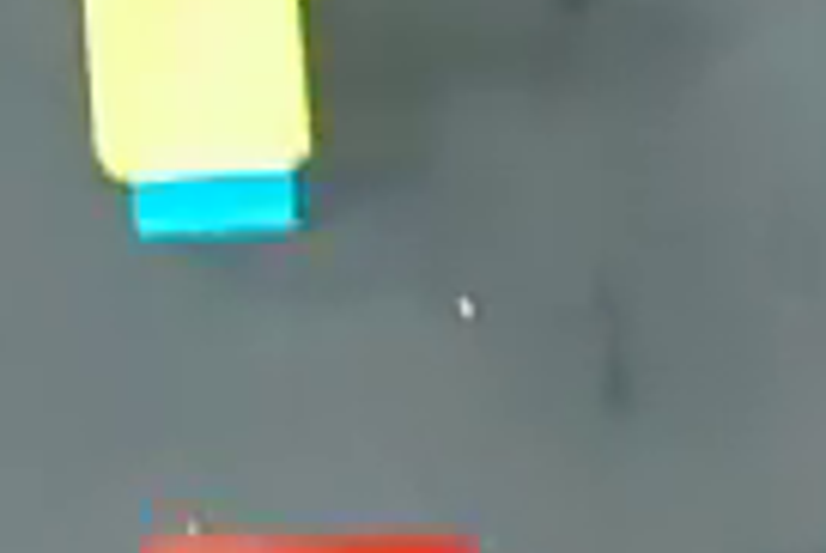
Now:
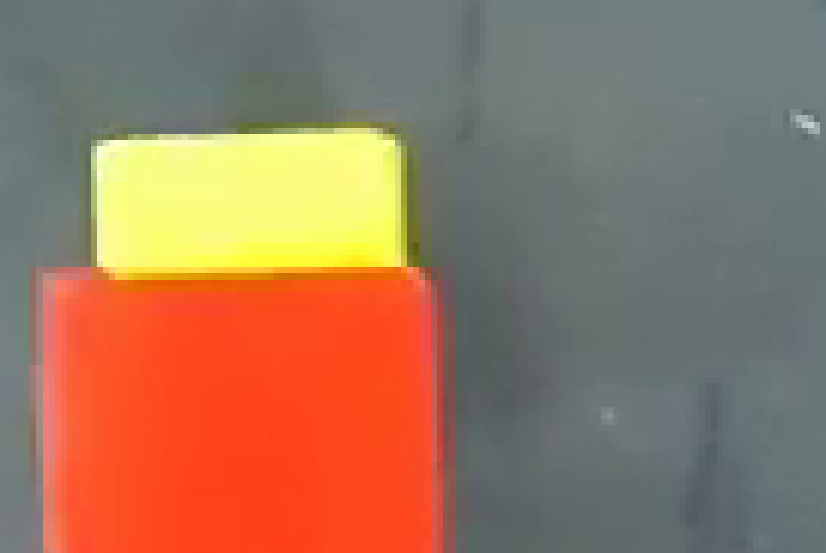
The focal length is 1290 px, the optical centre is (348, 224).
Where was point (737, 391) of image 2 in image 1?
out of view
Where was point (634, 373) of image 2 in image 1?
out of view
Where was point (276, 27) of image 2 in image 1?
out of view
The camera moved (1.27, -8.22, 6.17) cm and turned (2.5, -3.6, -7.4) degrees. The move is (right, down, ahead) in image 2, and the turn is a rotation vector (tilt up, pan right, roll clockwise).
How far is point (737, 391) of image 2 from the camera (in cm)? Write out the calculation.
In image 1: out of view, so can't triangulate
Estimated depth ≈ 21.9 cm
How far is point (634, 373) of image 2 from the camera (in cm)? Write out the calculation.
In image 1: out of view, so can't triangulate
Estimated depth ≈ 21.9 cm
